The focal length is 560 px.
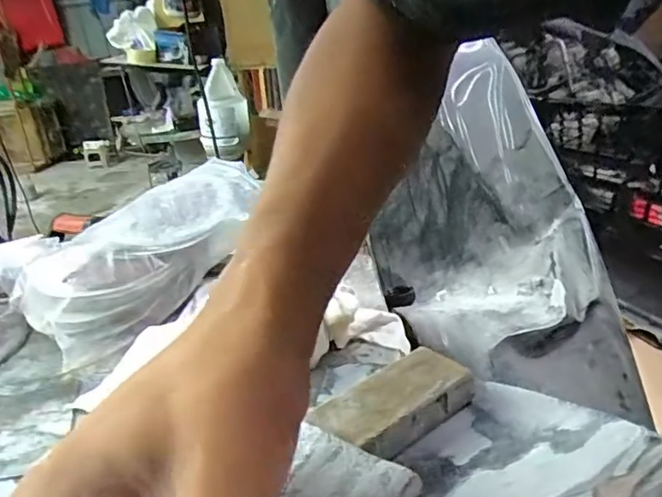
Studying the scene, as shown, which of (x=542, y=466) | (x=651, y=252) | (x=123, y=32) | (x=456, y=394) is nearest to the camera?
(x=542, y=466)

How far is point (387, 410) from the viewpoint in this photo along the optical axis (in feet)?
0.977

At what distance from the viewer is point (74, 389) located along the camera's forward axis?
1.243 feet

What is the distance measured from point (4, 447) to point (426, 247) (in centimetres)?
37.7

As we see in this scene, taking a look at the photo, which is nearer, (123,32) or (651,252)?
(651,252)

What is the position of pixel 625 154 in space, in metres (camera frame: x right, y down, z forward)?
(0.971, -0.308, 1.833)

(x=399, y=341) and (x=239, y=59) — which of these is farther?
(x=239, y=59)

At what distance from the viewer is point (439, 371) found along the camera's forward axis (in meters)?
0.325

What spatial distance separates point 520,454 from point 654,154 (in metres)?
1.762

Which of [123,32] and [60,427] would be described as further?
[123,32]

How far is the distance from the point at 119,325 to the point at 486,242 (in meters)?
0.342

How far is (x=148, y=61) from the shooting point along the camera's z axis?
2051mm

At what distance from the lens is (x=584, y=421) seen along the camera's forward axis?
306 millimetres

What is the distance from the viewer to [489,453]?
11.50 inches

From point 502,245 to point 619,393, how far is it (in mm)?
163

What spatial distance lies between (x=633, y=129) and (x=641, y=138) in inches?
1.74

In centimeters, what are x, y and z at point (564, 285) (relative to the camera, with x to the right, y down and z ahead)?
(20.3, 3.2, 48.4)

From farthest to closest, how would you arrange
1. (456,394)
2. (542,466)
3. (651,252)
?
(651,252)
(456,394)
(542,466)

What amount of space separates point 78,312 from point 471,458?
302 mm

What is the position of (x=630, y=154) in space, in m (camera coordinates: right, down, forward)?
(0.977, -0.308, 1.816)

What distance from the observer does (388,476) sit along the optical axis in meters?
0.250

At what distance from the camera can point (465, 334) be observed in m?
0.433

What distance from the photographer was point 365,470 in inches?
10.05
